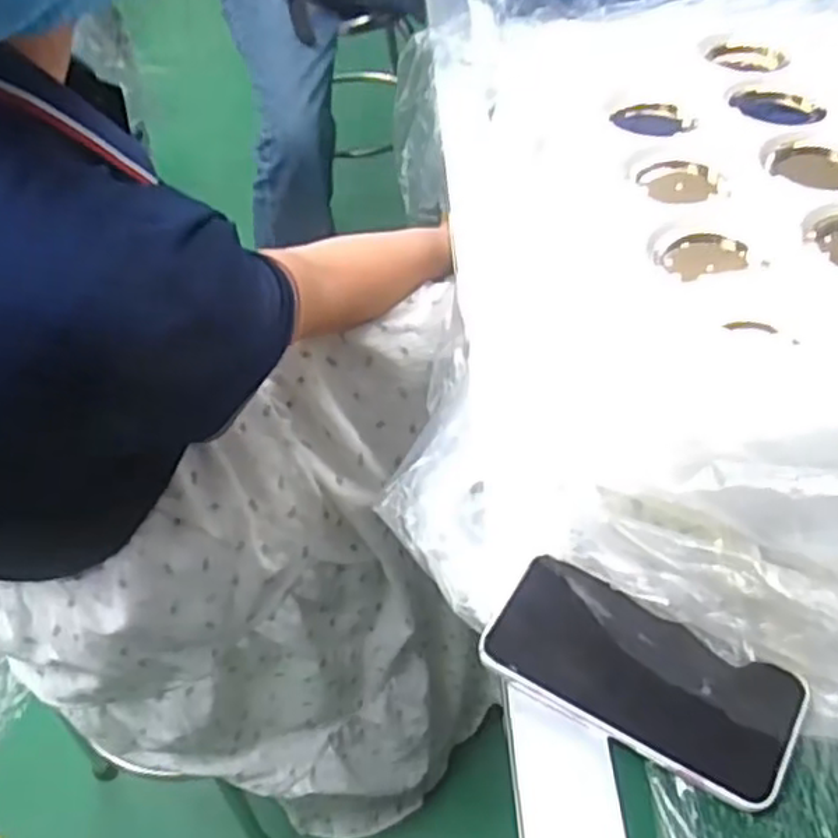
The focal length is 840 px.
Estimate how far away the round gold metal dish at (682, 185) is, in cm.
58.6
